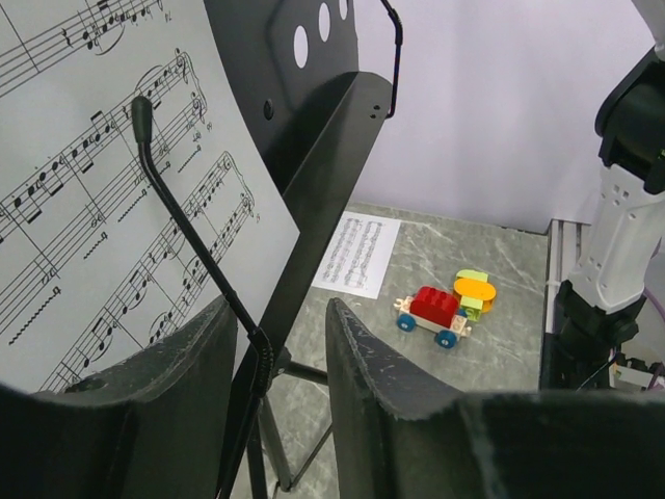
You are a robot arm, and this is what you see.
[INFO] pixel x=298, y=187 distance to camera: 25.3 cm.
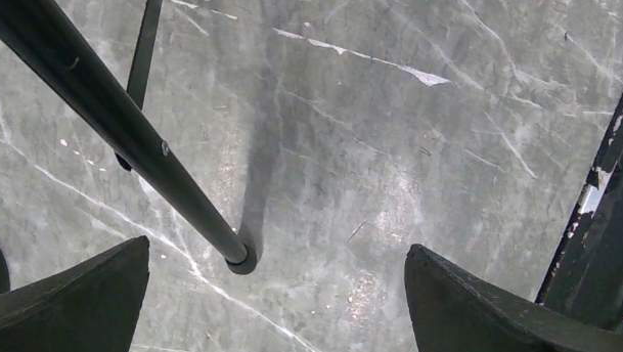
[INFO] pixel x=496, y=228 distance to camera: 28.5 cm.
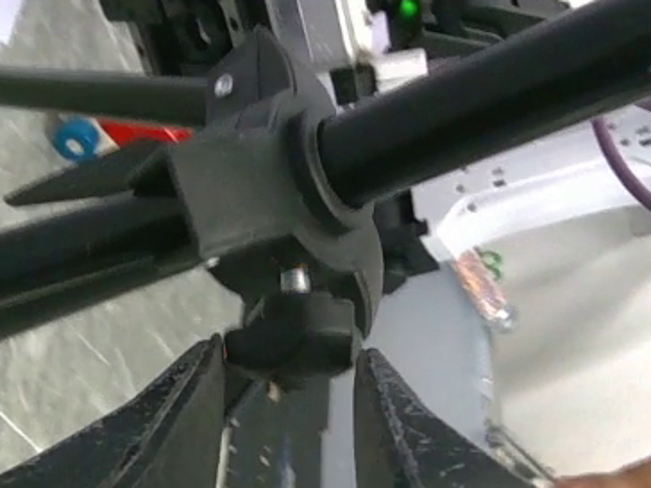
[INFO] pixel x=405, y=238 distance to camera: 58.4 cm.
